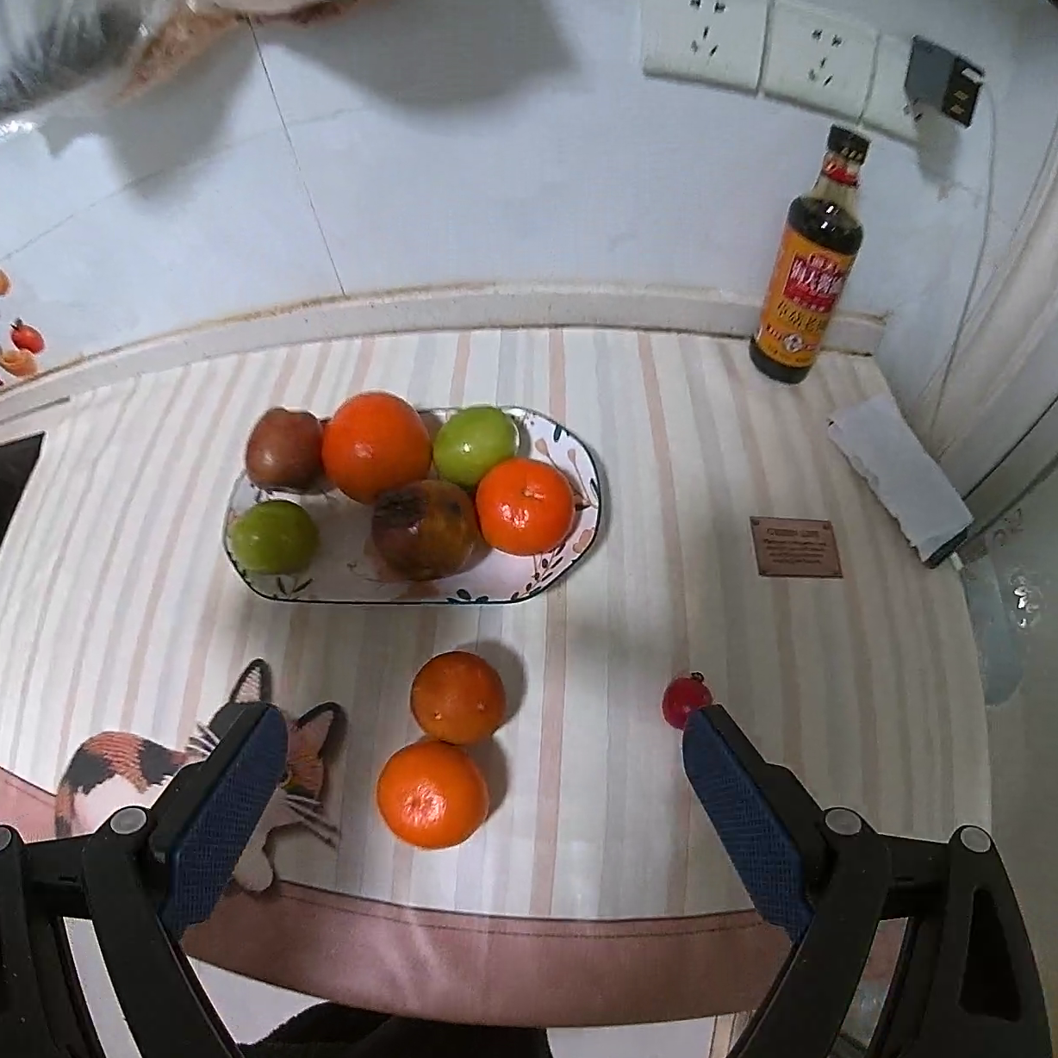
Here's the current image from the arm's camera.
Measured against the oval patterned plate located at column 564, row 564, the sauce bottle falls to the right in the image.
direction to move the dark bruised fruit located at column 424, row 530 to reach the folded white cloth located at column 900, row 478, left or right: right
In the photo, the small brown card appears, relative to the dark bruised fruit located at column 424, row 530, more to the right.
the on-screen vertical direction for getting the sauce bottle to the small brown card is down
